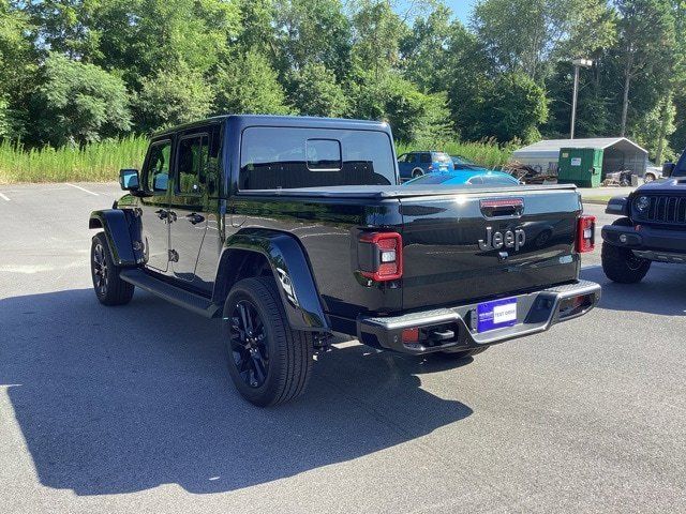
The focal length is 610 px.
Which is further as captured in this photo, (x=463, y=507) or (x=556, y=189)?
(x=556, y=189)

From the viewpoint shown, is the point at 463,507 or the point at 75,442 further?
the point at 75,442

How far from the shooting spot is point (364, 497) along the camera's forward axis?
2.94 m

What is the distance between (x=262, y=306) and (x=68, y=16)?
114 ft

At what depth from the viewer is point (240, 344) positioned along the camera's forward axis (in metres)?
4.14

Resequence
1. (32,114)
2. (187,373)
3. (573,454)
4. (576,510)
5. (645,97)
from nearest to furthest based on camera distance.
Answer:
(576,510)
(573,454)
(187,373)
(32,114)
(645,97)

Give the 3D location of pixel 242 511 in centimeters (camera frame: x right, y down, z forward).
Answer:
(-47, 119, 283)

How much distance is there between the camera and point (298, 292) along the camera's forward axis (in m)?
3.53

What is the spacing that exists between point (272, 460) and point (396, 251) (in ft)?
4.35

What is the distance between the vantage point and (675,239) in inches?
269

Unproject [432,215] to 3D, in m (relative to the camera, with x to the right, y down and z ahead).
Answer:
(0.49, -0.23, 3.34)

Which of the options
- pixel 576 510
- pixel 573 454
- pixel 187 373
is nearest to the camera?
pixel 576 510

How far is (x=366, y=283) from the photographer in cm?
324

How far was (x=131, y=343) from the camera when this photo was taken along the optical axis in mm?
5422

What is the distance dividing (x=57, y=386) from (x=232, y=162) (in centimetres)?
206

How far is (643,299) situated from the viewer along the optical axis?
7.21m

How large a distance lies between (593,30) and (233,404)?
54.7 metres

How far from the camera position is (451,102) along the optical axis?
52688mm

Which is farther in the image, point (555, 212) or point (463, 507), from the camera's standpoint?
point (555, 212)

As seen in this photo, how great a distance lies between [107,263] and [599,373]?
4.94 metres

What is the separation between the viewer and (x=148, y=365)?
15.9 ft

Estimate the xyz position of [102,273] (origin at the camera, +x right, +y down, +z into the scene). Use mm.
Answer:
(-2682, 185, 6773)

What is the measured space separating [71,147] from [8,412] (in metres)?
27.8
